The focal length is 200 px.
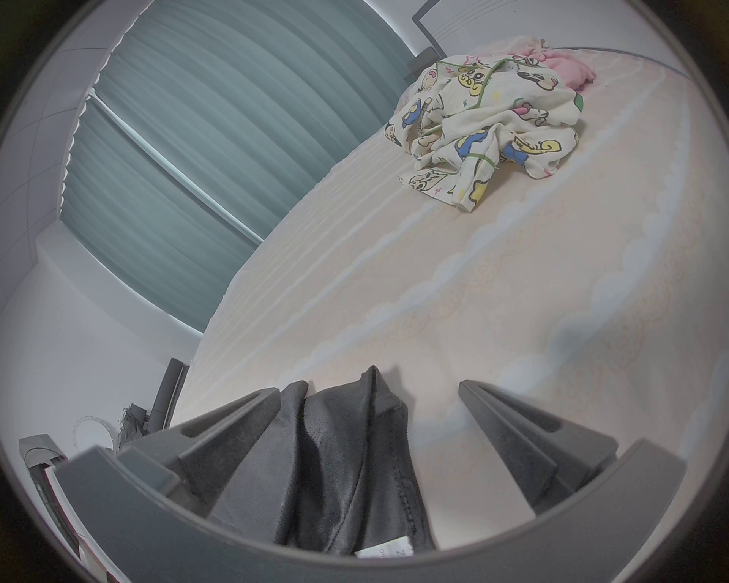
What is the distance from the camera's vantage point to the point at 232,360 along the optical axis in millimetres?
317

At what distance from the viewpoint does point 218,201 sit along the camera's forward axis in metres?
1.214

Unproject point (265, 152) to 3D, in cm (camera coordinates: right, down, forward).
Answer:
(-68.0, -95.9, 109.3)

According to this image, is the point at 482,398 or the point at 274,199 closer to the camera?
the point at 482,398

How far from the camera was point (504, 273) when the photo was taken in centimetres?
9.4

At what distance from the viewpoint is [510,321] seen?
80 millimetres

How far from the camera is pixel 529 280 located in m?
0.083

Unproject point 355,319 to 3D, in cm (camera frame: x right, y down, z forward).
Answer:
(-0.7, 2.2, 15.6)

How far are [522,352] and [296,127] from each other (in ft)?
5.152

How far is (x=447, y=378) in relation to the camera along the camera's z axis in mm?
87

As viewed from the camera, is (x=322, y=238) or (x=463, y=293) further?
(x=322, y=238)

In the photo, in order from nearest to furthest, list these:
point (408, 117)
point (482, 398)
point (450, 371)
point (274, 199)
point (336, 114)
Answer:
point (482, 398), point (450, 371), point (408, 117), point (336, 114), point (274, 199)

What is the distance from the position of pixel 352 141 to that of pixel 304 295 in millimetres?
1397

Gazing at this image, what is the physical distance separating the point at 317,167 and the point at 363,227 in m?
1.317

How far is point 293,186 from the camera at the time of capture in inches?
50.48

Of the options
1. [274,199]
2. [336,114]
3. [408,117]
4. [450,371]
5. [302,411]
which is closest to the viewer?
[450,371]

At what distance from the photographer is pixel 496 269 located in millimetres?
99

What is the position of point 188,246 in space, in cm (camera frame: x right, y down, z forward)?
(-155.6, -40.3, 136.1)

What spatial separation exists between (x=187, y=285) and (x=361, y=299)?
2.277m

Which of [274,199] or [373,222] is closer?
[373,222]

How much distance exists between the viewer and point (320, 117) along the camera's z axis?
3.365ft

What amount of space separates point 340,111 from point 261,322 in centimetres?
144.9
